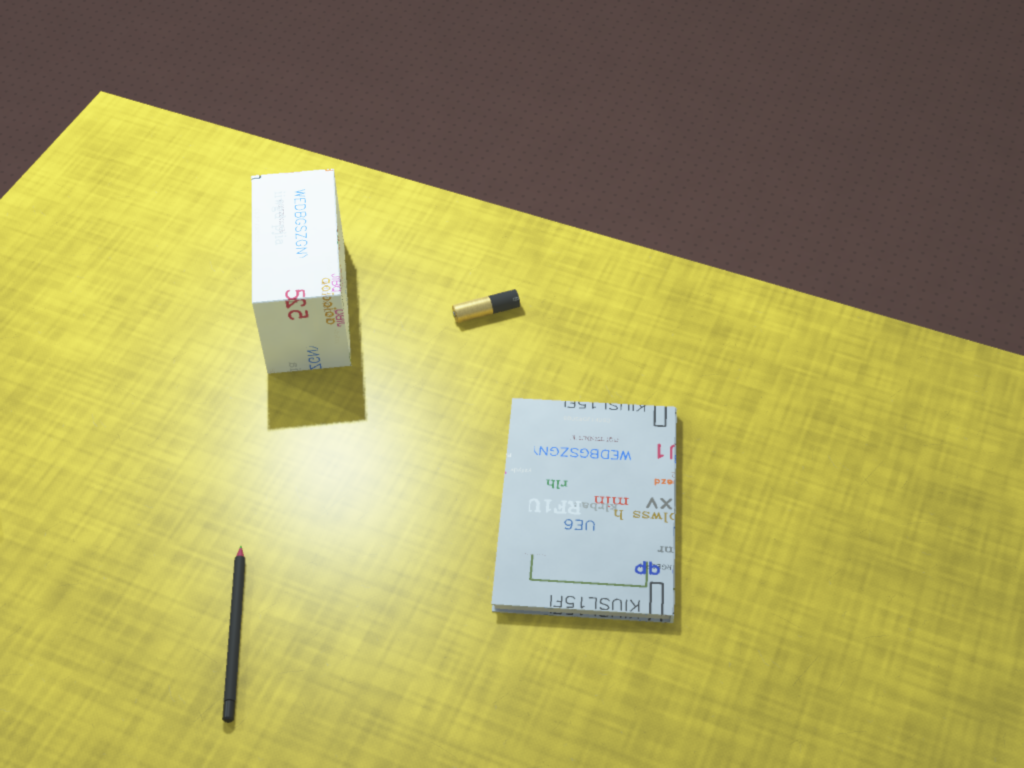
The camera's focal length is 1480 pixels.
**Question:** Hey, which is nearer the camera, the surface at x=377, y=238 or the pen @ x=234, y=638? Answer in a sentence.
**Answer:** In the comparison between the surface at x=377, y=238 and the pen @ x=234, y=638, the closer to the camera is the pen @ x=234, y=638.

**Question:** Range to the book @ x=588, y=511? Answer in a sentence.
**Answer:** The book @ x=588, y=511 lies at roughly 994 millimeters from the camera.

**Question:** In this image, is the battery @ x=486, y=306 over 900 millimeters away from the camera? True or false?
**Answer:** True

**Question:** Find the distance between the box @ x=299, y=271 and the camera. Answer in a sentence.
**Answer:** The box @ x=299, y=271 is at a depth of 1046 millimeters.

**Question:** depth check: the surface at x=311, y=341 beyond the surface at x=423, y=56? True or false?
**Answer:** False

